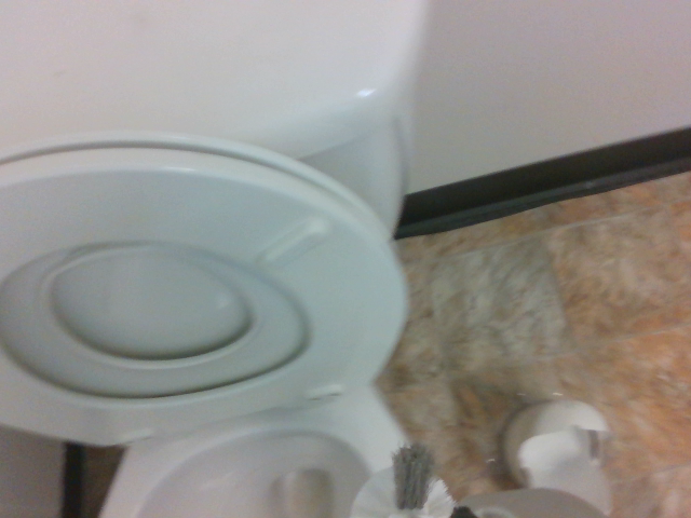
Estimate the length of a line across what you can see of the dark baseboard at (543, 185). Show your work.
Actual span ≈ 6.7 cm
Edges: (538, 163), (548, 202)
Span in the image = sqrt((548 - 538)^2 + (202 - 163)^2) = 40 px
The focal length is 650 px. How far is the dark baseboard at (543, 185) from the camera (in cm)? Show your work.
Distance from the camera = focal length * actual span / span in the image = 650 * 6.7 / 40 = 108.9 cm
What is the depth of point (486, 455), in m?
0.96
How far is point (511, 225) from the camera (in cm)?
106.8
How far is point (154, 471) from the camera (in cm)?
67.7
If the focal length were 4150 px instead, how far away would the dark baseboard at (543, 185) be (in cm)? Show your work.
Distance from the camera = focal length * actual span / span in the image = 4150 * 6.7 / 40 = 695.1 cm
